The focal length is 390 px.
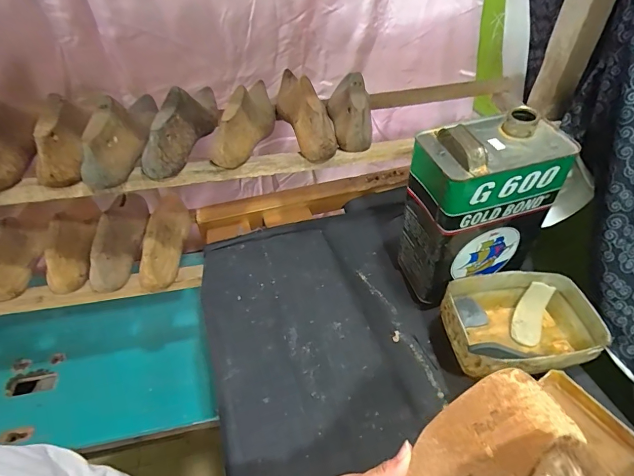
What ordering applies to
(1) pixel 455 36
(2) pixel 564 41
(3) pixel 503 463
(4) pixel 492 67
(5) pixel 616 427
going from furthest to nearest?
(1) pixel 455 36 → (4) pixel 492 67 → (2) pixel 564 41 → (5) pixel 616 427 → (3) pixel 503 463

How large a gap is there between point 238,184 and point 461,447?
922mm

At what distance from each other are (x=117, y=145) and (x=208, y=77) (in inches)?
19.10

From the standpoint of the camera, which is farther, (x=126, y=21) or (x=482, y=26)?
(x=482, y=26)

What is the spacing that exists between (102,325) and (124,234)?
33.2cm

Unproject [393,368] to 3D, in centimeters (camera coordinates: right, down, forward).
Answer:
(10.2, 17.4, 52.6)

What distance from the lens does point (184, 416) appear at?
2.389 feet

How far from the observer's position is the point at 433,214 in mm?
483

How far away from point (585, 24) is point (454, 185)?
1.250 ft

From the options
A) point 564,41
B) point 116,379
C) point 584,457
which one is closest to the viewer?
point 584,457

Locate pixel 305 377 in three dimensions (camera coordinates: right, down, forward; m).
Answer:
(-0.015, 0.181, 0.512)

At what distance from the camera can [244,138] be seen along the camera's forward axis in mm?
540

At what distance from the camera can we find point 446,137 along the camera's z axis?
0.477 metres

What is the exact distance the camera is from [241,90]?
547 mm

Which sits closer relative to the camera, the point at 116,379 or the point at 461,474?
the point at 461,474

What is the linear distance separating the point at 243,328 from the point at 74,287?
0.291 meters

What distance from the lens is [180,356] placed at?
0.816 metres

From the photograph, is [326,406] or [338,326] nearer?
[326,406]

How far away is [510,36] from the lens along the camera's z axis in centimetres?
79.5

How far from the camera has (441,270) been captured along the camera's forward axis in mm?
540

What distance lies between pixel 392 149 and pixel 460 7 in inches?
22.51

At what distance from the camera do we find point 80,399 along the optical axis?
741 millimetres

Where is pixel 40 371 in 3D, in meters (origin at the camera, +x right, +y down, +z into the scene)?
(-0.548, 0.265, 0.779)
